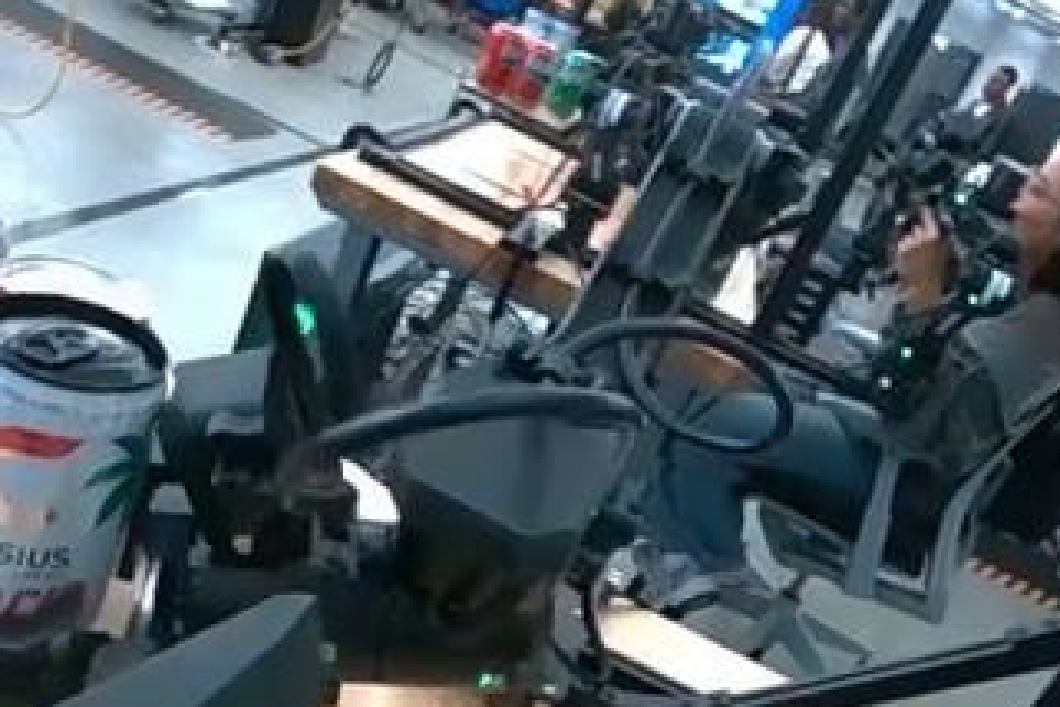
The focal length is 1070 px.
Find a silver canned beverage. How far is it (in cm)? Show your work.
Pixel: (37, 483)
Opposite edges: (7, 619), (74, 299)
Apparent span = sqrt((74 - 7)^2 + (619 - 299)^2) = 327 px
Actual span ≈ 9.9 cm
Depth = focal length * actual span / apparent span = 1070 * 9.9 / 327 = 32.4 cm
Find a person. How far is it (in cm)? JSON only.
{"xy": [1045, 285], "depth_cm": 176.1}
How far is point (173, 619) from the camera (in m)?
0.333
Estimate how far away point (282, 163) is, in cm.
410.0
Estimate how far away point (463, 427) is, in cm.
31.4
